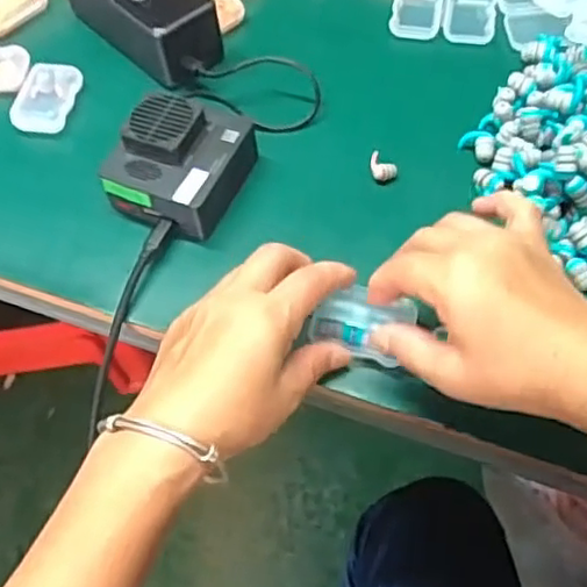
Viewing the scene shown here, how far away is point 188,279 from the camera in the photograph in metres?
0.456

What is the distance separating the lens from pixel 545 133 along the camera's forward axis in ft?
1.516

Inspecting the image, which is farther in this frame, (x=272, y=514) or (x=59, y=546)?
(x=272, y=514)

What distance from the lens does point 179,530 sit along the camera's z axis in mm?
1125

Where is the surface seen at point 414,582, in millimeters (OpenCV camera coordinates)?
(92, 219, 554)

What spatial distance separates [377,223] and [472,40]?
0.164 meters

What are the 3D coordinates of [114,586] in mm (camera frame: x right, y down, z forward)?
(-72, 117, 299)

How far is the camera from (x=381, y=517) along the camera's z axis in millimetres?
613

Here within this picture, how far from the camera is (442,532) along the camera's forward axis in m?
0.570

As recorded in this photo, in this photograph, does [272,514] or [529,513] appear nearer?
[529,513]

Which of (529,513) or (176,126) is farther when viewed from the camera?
(529,513)

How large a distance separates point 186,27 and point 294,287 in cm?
23.2

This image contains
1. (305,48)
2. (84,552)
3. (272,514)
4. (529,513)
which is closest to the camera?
(84,552)

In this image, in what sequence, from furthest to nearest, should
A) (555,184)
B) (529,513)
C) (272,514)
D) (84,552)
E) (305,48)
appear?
1. (272,514)
2. (529,513)
3. (305,48)
4. (555,184)
5. (84,552)

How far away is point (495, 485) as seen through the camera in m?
0.816

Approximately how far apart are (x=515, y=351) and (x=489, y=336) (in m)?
0.012

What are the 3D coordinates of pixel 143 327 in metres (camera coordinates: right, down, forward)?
(-0.088, 0.020, 0.439)

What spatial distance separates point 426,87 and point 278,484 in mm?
764

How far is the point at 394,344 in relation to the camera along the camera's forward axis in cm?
35.9

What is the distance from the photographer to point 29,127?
19.91 inches

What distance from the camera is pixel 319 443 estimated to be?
3.850 ft

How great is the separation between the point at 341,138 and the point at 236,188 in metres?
0.092

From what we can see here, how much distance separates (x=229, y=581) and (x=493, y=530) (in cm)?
59.8
